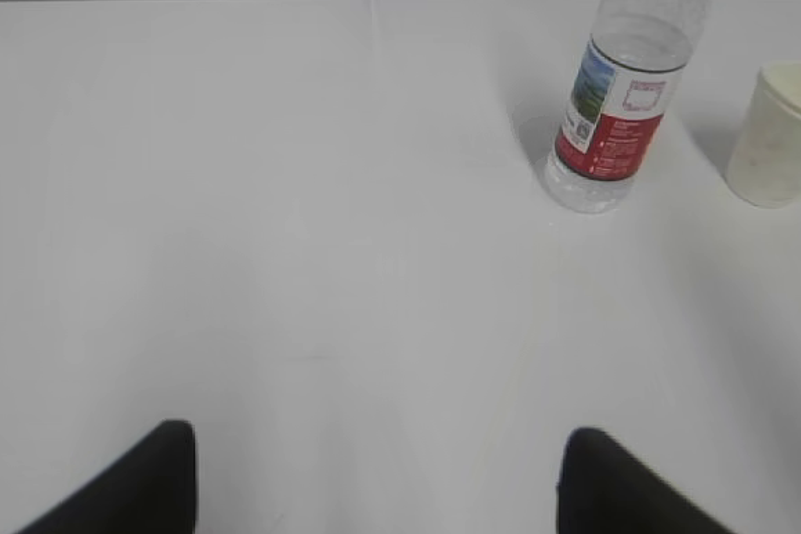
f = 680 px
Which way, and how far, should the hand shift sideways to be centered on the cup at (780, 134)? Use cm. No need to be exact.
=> right: 27
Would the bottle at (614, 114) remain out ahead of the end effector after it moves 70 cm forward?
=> No.
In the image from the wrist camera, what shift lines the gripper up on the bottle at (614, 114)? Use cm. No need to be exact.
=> right: 15; up: 1
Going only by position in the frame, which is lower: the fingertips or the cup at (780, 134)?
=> The fingertips.
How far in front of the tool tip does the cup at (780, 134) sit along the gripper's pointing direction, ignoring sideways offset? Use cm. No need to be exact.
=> 36
